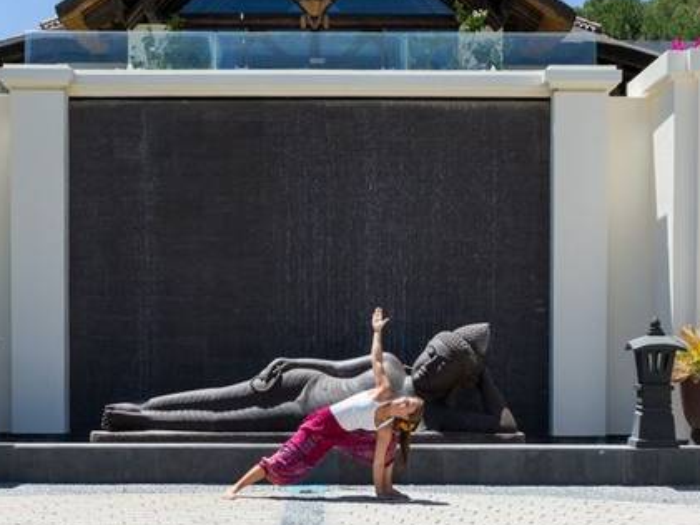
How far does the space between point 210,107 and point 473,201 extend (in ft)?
8.81

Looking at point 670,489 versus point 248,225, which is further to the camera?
point 248,225

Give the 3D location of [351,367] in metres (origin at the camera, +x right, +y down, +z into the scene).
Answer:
(0.01, 0.89, 9.98)

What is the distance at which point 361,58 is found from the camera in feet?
37.6

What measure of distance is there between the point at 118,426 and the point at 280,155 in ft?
9.93

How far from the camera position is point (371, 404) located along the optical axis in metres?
8.56

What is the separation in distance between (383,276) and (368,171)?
39.8 inches

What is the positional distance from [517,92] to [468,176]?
952 millimetres

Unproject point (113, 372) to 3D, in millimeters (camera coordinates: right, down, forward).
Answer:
(-2245, 1046, 11111)

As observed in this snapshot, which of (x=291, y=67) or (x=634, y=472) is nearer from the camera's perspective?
(x=634, y=472)

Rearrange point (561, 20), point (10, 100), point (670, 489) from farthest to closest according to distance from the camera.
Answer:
point (561, 20) > point (10, 100) > point (670, 489)

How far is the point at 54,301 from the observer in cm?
1092

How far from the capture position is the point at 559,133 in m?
11.2

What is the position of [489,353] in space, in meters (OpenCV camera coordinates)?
(1.31, 0.85, 11.19)

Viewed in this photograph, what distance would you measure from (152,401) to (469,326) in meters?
2.81

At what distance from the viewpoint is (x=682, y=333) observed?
10.2 metres

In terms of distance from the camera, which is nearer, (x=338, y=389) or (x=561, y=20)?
(x=338, y=389)

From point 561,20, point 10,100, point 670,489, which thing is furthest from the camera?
point 561,20

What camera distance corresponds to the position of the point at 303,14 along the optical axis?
18469mm

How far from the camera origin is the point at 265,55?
1138cm

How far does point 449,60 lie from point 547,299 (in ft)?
8.37

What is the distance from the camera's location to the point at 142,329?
36.5ft

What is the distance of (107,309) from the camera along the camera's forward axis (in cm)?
1112
